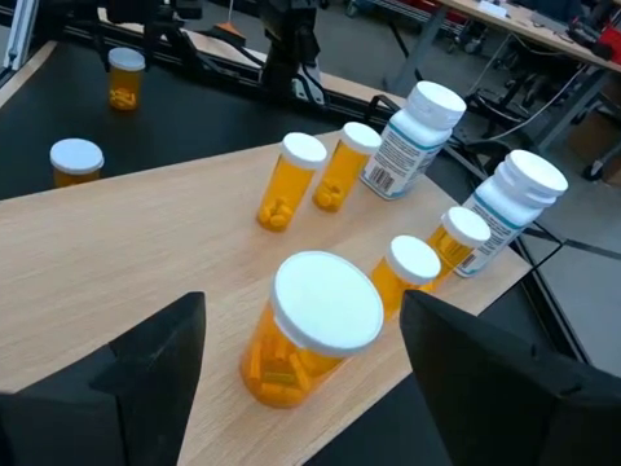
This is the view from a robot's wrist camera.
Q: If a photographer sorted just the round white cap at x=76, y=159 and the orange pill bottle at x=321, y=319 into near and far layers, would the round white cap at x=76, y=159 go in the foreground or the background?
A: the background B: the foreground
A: A
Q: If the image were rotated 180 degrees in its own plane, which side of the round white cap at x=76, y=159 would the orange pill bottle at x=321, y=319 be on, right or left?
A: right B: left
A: B
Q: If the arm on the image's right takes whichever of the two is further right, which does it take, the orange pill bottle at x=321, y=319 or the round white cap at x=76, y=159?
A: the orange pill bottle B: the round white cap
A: A
